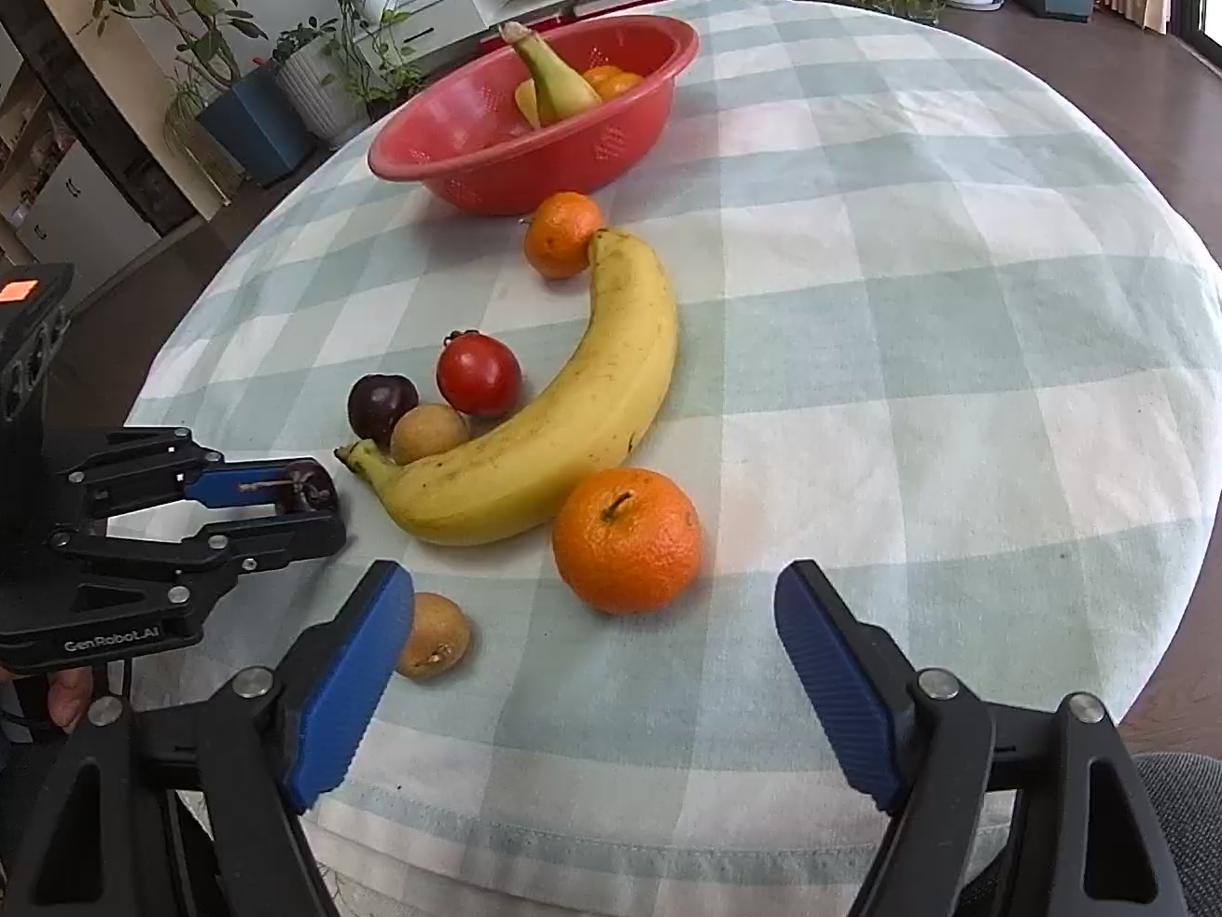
**If the robot picked up the small brown fruit at pixel (x=440, y=631), which horizontal direction would it need to carry it to reach the orange at pixel (x=627, y=534)?
Options: right | left**
right

**Which is it in the photo: is the red plastic colander bowl at pixel (x=461, y=137) up or down from the long yellow banana at pixel (x=507, y=479)?
Options: down | up**
up

**relative to the camera, is the orange at pixel (x=627, y=534) farther or closer than the red plastic colander bowl at pixel (x=461, y=137)?
Options: closer | farther**
closer

**To end up at the long yellow banana at pixel (x=507, y=479), does the red plastic colander bowl at pixel (x=461, y=137) have to move farther from the camera or closer to it?
Options: closer | farther**
closer

**I'm curious, is the orange at pixel (x=627, y=534) narrower than 3 inches?
Options: Yes | No**
Yes

